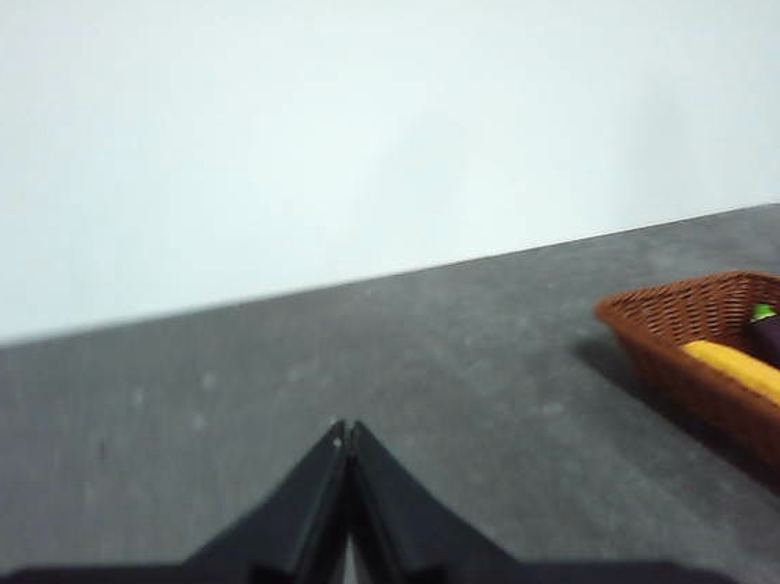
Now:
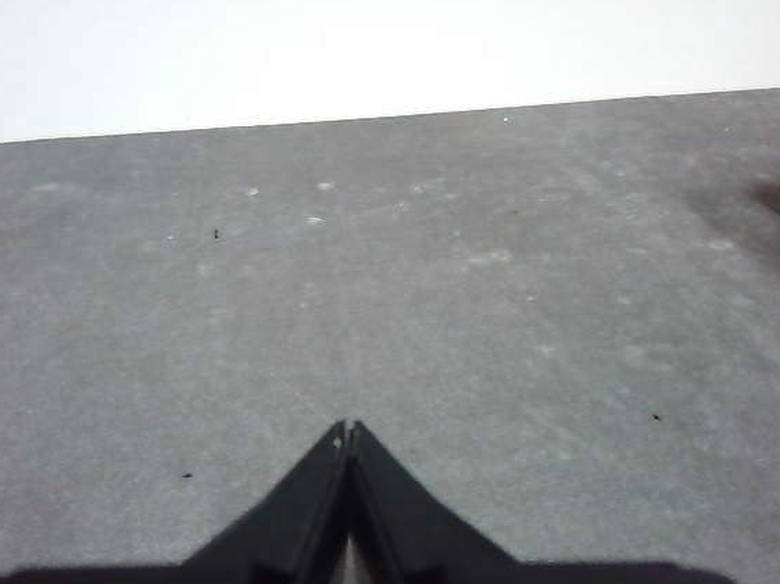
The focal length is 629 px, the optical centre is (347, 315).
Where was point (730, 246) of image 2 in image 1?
[560, 409]
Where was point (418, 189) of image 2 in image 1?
[295, 375]
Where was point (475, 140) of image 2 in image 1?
[343, 316]
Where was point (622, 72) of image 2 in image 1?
[461, 240]
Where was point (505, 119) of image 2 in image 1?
[369, 291]
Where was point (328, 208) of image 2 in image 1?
[212, 408]
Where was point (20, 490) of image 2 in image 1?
out of view
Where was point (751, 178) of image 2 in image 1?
[573, 335]
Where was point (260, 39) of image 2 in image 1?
[137, 244]
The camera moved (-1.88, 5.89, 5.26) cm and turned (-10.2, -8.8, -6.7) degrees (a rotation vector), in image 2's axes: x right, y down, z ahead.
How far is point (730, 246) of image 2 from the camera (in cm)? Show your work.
Match in image 1: (560, 409)
Lens distortion: small
With the camera's turn undone = (560, 409) rotated by (10.2, 8.8, 6.7) degrees = (664, 330)
Parallax in y = 330 - 246 = 84 px
Pixels from centre = 330 - 315 = 15 px
Depth = (focal length * move down - pixels from centre * move ahead) / parallax = (629 * 5.89 - 15 * 5.26) / 84 = (3704.81 - 78.9) / 84 = 3625.91 / 84 = 43.2 cm
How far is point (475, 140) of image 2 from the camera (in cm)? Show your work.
Match in image 1: (343, 316)
Lens distortion: small
With the camera's turn undone = (343, 316) rotated by (10.2, 8.8, 6.7) degrees = (448, 208)
Parallax in y = 208 - 140 = 68 px
Pixels from centre = 208 - 315 = -107 px
Depth = (focal length * move down - pixels from centre * move ahead) / parallax = (629 * 5.89 - (-107) * 5.26) / 68 = (3704.81 - (-562.82)) / 68 = 4267.63 / 68 = 62.8 cm
